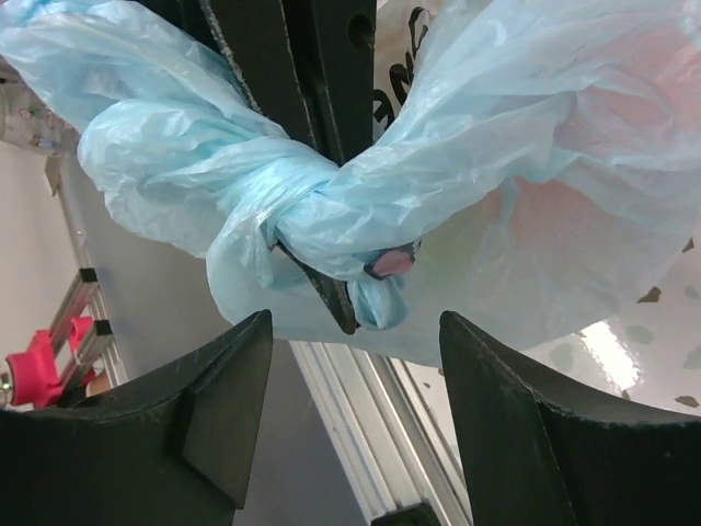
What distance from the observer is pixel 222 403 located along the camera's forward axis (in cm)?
9.5

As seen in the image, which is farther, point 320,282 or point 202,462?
point 320,282

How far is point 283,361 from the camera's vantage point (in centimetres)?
46.3

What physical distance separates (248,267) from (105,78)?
5.9cm

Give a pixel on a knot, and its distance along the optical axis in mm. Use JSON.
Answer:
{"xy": [319, 219], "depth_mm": 105}

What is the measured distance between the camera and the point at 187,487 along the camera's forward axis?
7.6 centimetres

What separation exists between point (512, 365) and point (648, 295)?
0.207 metres

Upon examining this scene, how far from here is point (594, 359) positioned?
270mm

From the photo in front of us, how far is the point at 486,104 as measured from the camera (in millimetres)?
102

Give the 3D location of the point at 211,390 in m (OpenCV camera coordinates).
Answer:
(-0.030, 0.025, 0.088)

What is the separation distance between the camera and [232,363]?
0.335 ft

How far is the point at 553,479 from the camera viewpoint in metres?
0.063

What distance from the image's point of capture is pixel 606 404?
0.068 m

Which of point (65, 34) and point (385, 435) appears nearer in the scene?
point (65, 34)

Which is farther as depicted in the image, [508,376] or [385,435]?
[385,435]

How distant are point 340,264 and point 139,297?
2.178ft

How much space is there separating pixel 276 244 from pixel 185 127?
3.7 cm

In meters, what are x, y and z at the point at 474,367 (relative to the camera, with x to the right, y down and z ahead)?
(0.028, 0.024, 0.104)
